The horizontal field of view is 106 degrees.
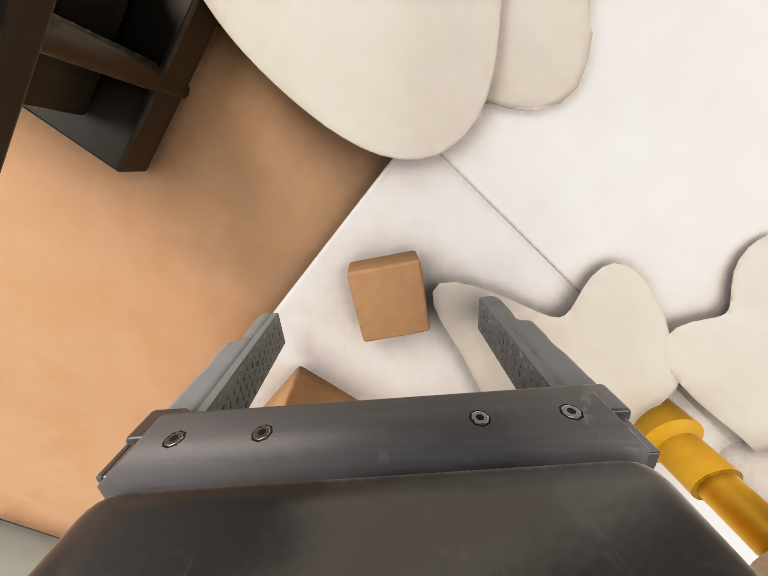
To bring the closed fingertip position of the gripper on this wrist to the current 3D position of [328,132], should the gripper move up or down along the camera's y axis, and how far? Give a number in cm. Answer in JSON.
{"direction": "up", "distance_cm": 10.2}

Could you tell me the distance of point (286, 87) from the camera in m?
0.12

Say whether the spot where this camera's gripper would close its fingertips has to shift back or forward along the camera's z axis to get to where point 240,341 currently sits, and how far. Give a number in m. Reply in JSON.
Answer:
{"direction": "back", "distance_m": 0.031}

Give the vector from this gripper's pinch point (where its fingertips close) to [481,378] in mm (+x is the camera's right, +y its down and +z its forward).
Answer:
(67, 42, 29)

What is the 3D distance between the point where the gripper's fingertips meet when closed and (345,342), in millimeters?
40

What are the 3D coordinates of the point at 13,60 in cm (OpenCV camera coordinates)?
(-10.3, -6.3, 8.0)

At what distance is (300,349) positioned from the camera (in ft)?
0.63

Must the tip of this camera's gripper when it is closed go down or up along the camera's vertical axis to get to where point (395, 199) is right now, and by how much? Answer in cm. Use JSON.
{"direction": "up", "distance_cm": 6.6}

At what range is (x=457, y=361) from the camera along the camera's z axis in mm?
199

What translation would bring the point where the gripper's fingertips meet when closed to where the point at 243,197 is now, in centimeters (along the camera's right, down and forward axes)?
(-7.9, -7.1, 0.5)

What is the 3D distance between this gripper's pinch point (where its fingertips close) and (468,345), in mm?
60

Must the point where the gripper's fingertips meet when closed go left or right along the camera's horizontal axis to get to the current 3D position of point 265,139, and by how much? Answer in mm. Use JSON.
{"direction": "left", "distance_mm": 62}

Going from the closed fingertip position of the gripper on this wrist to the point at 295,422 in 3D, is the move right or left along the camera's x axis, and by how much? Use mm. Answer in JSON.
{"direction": "left", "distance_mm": 19}

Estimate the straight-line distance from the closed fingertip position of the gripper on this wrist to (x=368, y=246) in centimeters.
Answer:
4.3

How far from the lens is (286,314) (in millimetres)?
181

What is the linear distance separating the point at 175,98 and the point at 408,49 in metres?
0.12

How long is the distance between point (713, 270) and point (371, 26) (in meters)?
0.23

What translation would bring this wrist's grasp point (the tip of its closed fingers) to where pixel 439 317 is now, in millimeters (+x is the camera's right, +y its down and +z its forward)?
(36, -1, 10)

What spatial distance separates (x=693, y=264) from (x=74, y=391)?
0.43 m

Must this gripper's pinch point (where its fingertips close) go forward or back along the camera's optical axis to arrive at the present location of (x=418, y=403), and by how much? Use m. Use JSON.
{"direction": "back", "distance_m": 0.091}
